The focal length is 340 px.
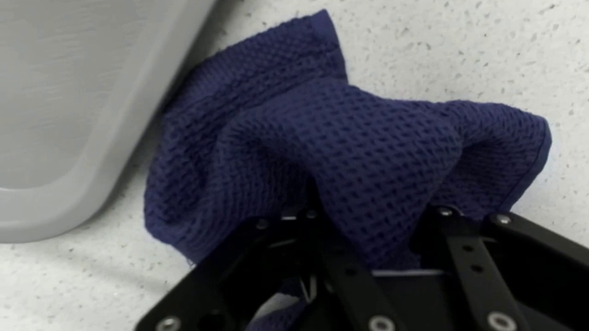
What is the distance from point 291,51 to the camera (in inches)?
5.54

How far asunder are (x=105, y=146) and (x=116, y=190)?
0.036m

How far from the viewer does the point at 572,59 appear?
16.1cm

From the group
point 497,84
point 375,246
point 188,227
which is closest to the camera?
point 375,246

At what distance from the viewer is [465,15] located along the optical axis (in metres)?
0.147

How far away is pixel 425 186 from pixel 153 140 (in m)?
0.120

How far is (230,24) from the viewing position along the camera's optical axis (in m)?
0.140

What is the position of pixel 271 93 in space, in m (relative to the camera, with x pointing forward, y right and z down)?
(0.143, -0.011, -0.029)

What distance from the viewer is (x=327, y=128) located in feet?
0.391

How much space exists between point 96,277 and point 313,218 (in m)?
0.147

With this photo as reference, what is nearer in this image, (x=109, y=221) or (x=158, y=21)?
(x=158, y=21)

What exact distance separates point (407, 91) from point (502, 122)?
0.140ft

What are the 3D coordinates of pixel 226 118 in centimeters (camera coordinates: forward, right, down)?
(14.1, -3.0, -1.8)

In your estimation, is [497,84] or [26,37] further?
[497,84]

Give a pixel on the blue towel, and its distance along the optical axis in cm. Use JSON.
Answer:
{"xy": [368, 137], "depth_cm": 11.6}

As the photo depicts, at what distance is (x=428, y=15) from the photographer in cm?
14.6

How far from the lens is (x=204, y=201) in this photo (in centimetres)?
13.8

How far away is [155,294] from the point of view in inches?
7.88
